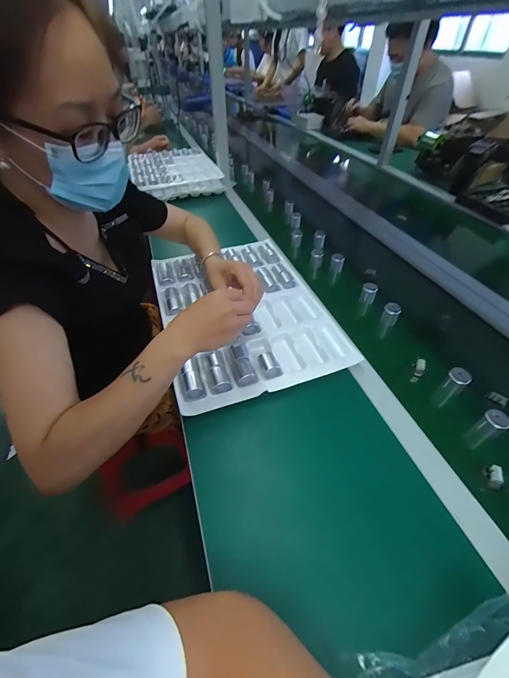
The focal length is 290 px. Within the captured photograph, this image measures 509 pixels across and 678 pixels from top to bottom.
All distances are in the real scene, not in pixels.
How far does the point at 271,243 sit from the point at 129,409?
554 mm

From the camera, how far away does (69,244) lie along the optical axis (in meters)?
0.477

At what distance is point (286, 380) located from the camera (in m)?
0.477

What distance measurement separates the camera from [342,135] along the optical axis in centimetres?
158.1

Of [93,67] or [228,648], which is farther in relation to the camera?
[93,67]

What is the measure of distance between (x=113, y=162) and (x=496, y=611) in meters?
0.624

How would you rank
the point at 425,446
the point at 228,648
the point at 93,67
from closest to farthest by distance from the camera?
the point at 228,648 → the point at 93,67 → the point at 425,446

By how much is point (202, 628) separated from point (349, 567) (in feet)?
0.782

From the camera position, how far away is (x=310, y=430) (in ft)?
1.535

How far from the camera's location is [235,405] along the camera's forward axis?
457 mm

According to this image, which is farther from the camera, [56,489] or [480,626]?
[56,489]

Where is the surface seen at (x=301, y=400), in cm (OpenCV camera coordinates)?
(7.5, 9.8, 47.1)

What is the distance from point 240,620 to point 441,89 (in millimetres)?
1923

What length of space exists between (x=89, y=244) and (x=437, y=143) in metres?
1.221

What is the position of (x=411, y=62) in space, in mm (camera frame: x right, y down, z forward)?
(534, -946, 1000)

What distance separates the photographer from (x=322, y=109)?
5.796ft

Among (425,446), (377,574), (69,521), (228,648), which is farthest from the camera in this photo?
(69,521)

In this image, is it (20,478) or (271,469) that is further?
(20,478)

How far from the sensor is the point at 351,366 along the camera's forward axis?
495 millimetres

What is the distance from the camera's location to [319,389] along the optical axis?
1.557 feet

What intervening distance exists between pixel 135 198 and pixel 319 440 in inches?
21.81

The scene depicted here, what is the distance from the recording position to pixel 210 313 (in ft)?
1.250

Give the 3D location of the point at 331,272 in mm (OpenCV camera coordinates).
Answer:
(200, -171, 758)
